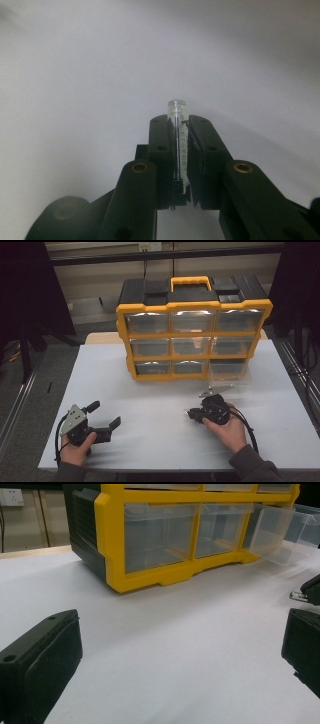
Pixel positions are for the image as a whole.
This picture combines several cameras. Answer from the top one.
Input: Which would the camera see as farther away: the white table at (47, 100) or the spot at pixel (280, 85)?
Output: The white table at (47, 100).
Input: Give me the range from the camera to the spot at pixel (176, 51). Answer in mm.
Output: 162 mm.
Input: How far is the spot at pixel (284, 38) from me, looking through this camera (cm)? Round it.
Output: 15 cm.
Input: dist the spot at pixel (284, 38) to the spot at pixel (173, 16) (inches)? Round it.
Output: 3 in.
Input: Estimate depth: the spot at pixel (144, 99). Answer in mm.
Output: 149 mm.
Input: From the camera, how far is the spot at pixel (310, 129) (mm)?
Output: 119 mm.
